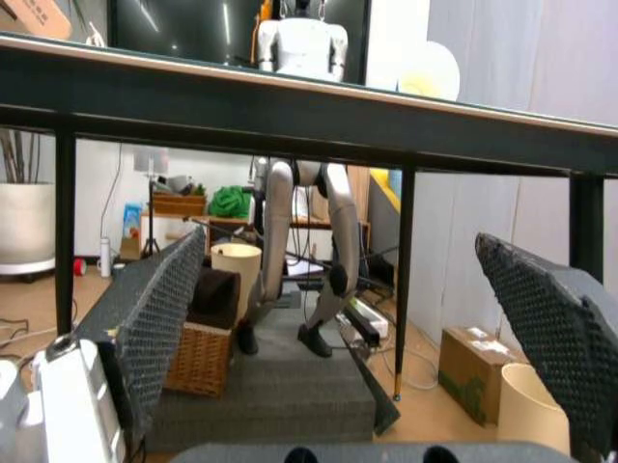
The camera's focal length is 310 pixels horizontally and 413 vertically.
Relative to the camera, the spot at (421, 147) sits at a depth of 15 in.
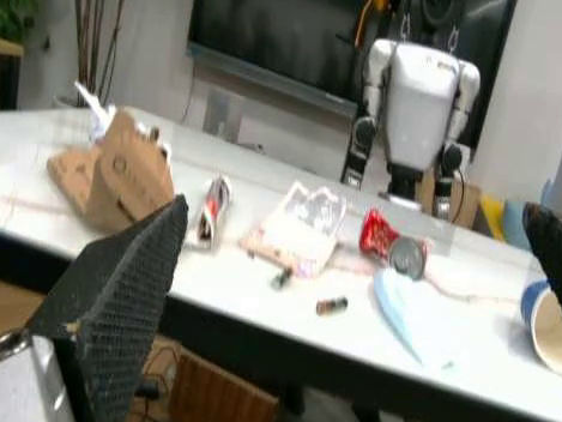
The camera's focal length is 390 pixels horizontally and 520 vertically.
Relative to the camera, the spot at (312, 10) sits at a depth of 97 in.
